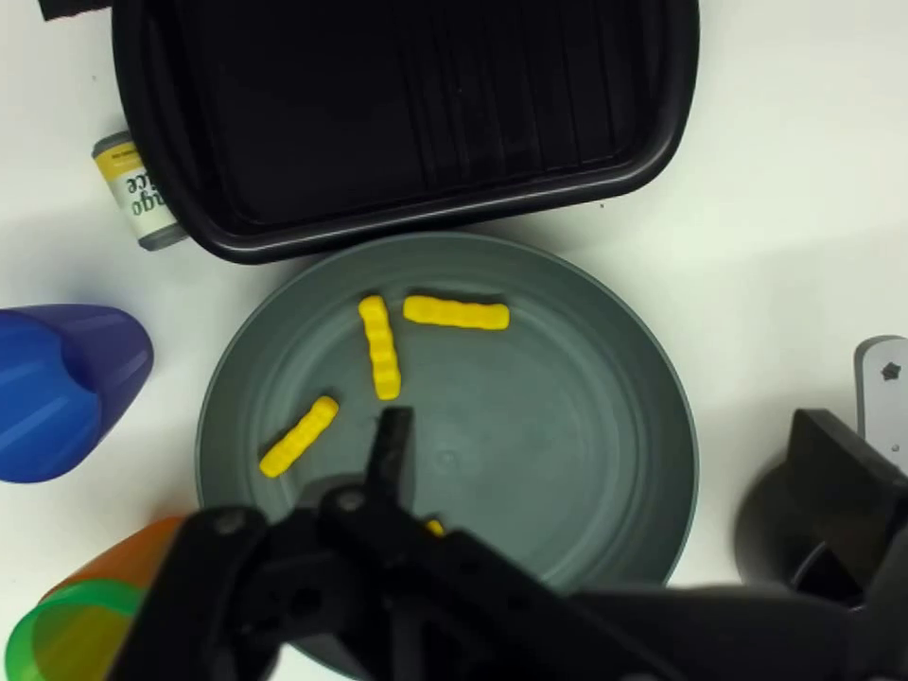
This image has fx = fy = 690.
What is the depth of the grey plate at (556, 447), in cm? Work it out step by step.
Actual size ≈ 23.2 cm
Edges: (232, 344), (695, 454)
Apparent size = √((695 - 232)² + (454 - 344)²) = 476 px
Distance from the camera = focal length · actual size / apparent size = 690 · 23.2 / 476 = 33.6 cm
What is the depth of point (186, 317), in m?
0.369
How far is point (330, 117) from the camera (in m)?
0.333
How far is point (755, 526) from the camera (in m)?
0.359
